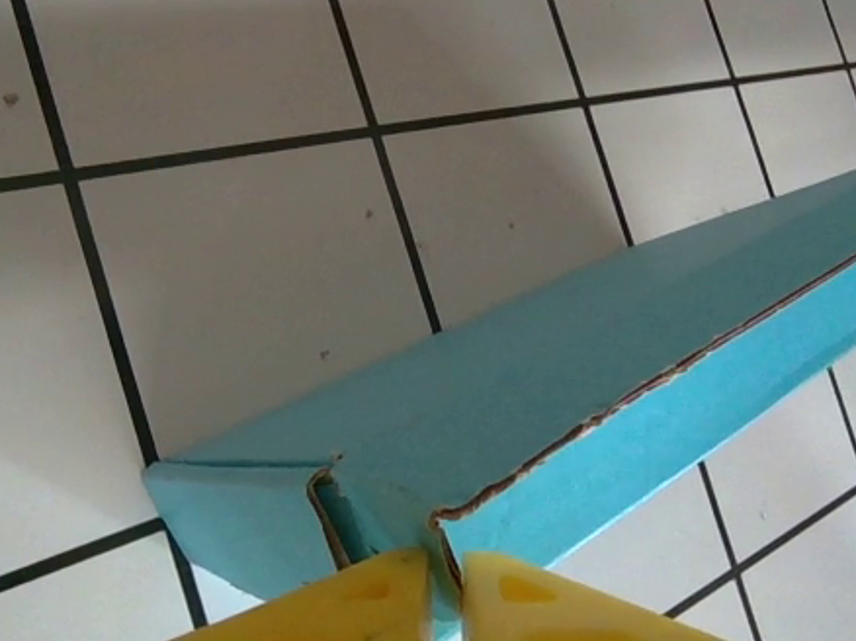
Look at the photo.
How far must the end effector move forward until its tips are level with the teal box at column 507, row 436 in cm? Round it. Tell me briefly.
2 cm forward.

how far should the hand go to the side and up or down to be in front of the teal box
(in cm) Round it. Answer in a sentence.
Translate 1 cm right and 1 cm up.

